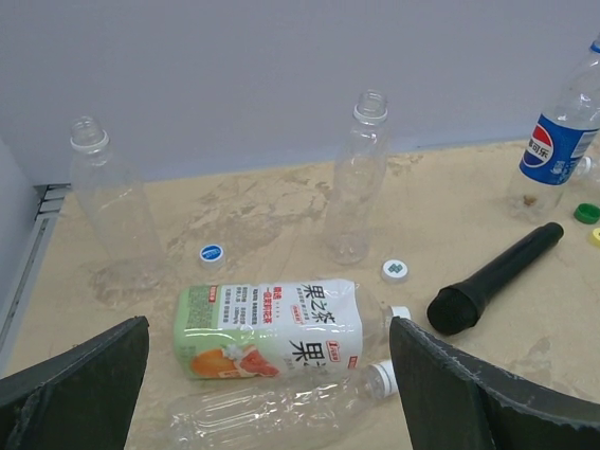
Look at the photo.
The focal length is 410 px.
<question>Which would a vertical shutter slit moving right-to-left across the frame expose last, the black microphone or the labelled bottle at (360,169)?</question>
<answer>the labelled bottle</answer>
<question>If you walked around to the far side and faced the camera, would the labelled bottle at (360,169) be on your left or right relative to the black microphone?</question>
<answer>right</answer>
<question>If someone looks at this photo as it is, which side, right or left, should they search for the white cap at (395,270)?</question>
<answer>right</answer>
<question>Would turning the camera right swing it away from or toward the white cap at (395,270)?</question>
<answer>toward</answer>
